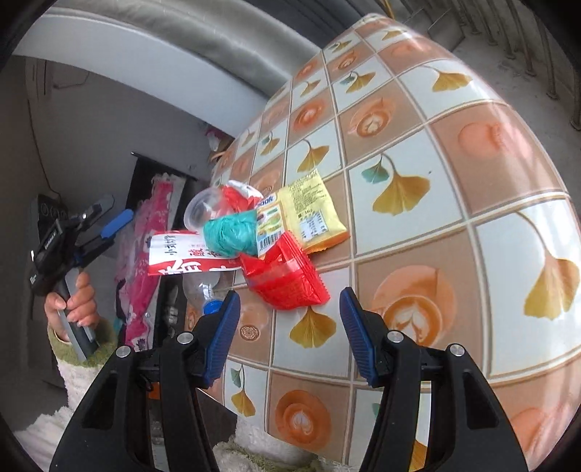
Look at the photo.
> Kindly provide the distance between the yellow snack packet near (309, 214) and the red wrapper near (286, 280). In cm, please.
That's roughly 7 cm.
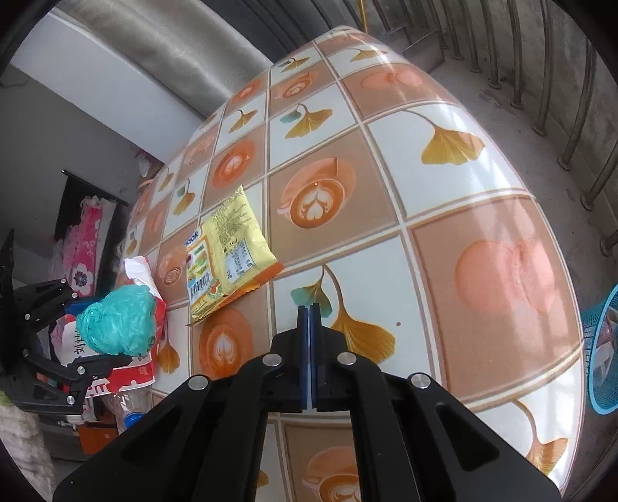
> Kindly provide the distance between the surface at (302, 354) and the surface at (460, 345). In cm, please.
That's roughly 7 cm.
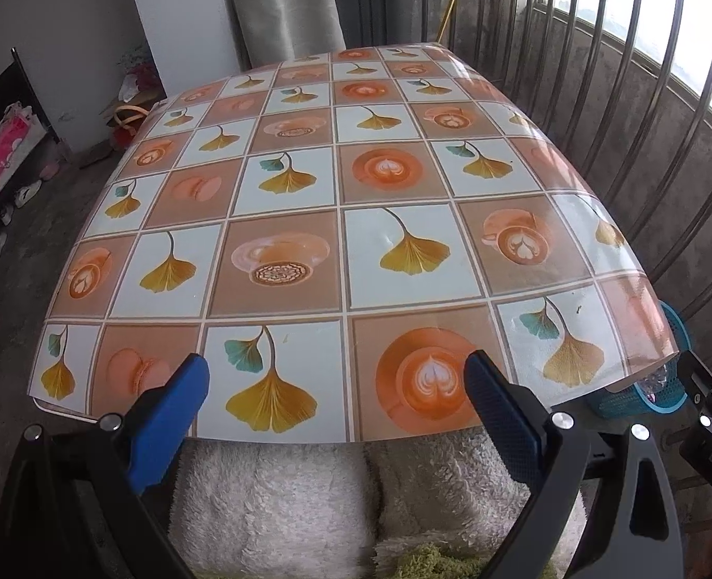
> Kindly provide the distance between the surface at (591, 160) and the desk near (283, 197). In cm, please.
That's roughly 108 cm.
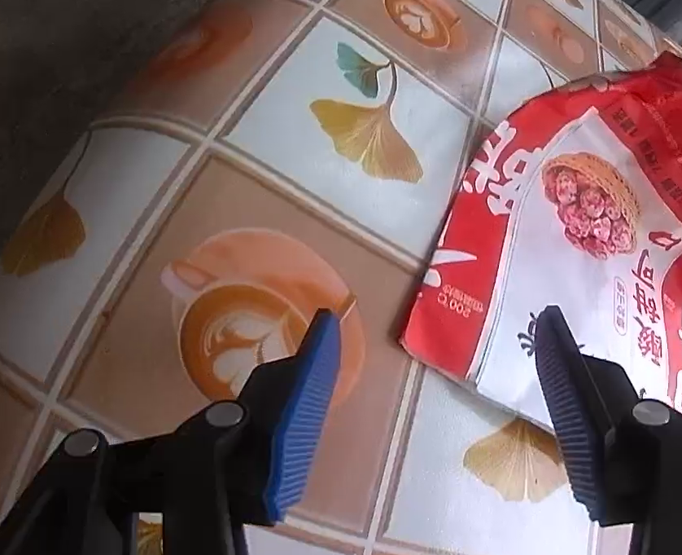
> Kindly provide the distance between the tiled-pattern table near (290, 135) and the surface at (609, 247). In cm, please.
That's roughly 17 cm.
